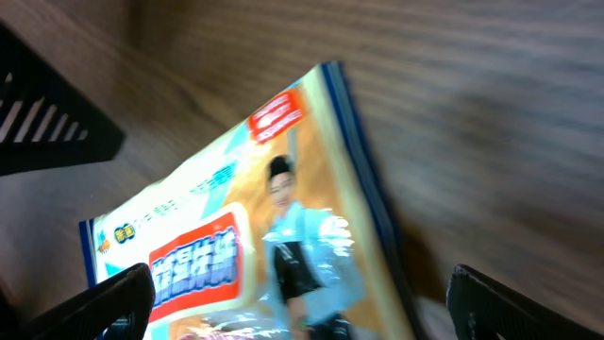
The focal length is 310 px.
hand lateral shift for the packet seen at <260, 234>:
0.7 in to the left.
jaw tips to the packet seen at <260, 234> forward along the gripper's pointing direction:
1.7 in.
